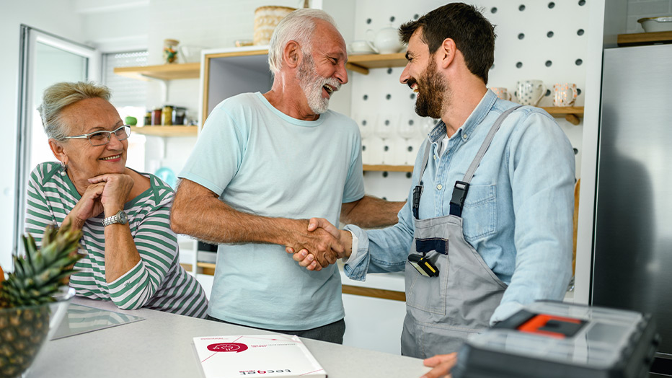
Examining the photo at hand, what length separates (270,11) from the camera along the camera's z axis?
3.30 m

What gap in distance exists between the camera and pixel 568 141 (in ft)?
4.26

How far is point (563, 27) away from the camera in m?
2.84

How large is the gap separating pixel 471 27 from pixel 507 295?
750 mm

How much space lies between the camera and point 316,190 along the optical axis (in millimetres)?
1774

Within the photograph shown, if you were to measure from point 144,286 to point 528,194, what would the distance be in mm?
1032

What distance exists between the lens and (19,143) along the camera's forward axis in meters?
5.18

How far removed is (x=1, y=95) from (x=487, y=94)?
4.91 meters

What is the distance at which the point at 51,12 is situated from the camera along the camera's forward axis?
5.44 metres

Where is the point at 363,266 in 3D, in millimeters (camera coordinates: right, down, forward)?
(80, 230, 1663)

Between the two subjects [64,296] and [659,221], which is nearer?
[64,296]

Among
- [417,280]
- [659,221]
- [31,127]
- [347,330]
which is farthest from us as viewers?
[31,127]

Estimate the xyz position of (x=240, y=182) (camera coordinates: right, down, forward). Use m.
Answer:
(-0.29, -0.02, 1.72)

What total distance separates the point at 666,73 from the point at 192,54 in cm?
316

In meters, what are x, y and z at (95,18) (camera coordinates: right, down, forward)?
(-2.45, -1.74, 5.73)

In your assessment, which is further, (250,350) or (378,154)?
(378,154)

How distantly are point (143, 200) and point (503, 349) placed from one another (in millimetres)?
1419

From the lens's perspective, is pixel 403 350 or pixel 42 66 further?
pixel 42 66

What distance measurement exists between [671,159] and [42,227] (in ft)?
7.59

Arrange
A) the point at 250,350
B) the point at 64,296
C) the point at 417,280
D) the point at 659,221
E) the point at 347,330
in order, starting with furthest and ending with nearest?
1. the point at 347,330
2. the point at 659,221
3. the point at 417,280
4. the point at 250,350
5. the point at 64,296

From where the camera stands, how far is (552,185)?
1.18 meters

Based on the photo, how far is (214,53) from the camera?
11.8 ft

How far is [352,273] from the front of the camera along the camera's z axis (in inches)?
65.0
